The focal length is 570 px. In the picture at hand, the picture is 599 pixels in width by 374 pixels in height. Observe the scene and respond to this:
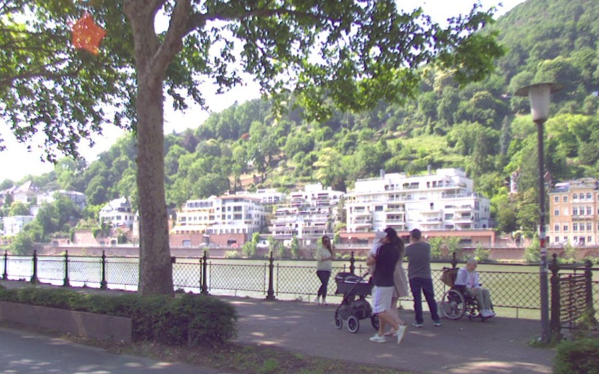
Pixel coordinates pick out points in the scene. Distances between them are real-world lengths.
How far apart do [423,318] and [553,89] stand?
421cm

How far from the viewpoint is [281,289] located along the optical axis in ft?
49.1

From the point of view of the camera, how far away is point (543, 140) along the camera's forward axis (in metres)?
8.73

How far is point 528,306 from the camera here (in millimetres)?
11560

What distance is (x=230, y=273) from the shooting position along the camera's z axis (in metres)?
16.1

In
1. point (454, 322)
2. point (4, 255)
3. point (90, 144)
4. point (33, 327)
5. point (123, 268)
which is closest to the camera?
point (33, 327)

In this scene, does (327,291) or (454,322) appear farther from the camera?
(327,291)

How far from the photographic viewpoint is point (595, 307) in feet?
32.9

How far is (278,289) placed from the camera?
15087mm

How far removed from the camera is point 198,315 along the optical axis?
7.51 m

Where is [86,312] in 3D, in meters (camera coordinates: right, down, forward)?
(-3.60, 2.06, 9.12)

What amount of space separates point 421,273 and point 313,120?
31.2 feet

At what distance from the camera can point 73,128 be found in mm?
23838

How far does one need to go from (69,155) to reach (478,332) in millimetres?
22983

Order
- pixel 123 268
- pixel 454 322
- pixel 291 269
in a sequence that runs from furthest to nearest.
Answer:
pixel 123 268 → pixel 291 269 → pixel 454 322

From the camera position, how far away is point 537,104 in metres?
8.75

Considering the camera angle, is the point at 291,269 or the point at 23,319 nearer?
the point at 23,319

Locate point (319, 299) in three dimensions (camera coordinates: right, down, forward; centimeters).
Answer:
(48, 270, 1389)

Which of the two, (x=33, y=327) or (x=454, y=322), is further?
(x=454, y=322)

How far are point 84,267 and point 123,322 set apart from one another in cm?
1153

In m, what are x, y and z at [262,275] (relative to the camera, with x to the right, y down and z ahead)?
(-1.04, 2.39, 15.45)

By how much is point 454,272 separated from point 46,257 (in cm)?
1556

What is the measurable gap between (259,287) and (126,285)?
15.9ft
